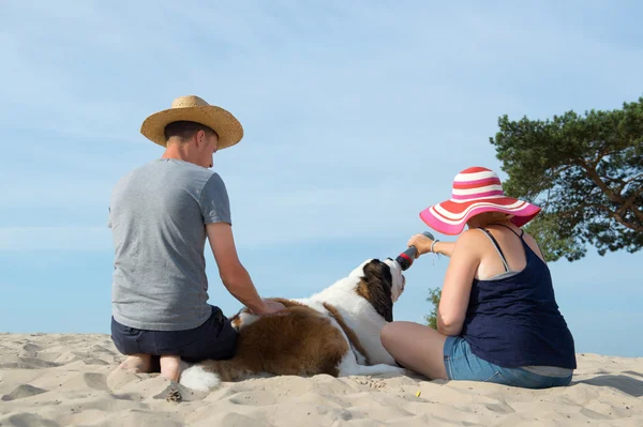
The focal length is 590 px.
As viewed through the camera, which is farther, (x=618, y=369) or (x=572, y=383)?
(x=618, y=369)

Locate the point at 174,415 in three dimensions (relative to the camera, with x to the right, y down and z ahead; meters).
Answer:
(-0.82, 1.13, 3.30)

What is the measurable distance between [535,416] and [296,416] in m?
1.41

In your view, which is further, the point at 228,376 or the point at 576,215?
the point at 576,215

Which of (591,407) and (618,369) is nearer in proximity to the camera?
(591,407)

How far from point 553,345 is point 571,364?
0.25 meters

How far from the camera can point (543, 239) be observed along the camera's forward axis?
15.5m

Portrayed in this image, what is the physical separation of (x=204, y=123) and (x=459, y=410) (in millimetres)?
2899

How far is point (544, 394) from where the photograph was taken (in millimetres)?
4059

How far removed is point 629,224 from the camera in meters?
16.6

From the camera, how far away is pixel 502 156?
15.7m

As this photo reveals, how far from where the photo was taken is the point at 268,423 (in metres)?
3.11

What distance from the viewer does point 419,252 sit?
538 centimetres

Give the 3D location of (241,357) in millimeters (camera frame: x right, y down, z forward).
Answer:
(-601, 1088, 4434)

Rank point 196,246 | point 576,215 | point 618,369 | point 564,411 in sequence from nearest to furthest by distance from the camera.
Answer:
1. point 564,411
2. point 196,246
3. point 618,369
4. point 576,215

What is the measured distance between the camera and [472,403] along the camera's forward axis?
3645 mm

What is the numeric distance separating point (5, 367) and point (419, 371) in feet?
11.3

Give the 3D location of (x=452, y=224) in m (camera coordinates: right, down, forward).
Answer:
(0.96, 0.08, 4.29)

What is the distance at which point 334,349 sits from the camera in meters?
4.40

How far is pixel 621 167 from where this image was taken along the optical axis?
659 inches

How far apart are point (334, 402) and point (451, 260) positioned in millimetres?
1323

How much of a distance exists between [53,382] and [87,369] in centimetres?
55

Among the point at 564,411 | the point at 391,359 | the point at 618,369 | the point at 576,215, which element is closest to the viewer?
the point at 564,411
